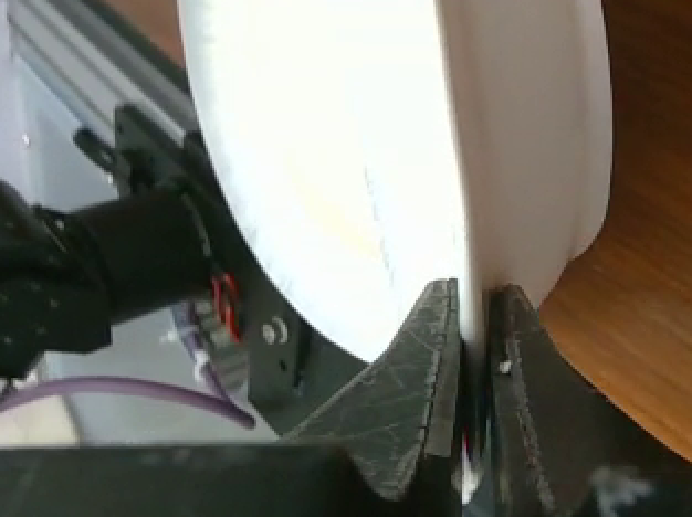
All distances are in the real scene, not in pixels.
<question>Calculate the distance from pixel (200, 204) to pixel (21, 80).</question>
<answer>30.6 centimeters.</answer>
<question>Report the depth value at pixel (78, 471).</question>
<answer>3.7 centimeters.</answer>
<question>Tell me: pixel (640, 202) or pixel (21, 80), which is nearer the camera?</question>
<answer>Pixel (640, 202).</answer>
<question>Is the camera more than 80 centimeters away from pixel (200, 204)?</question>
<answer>No.</answer>
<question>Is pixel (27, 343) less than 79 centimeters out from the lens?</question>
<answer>Yes.</answer>
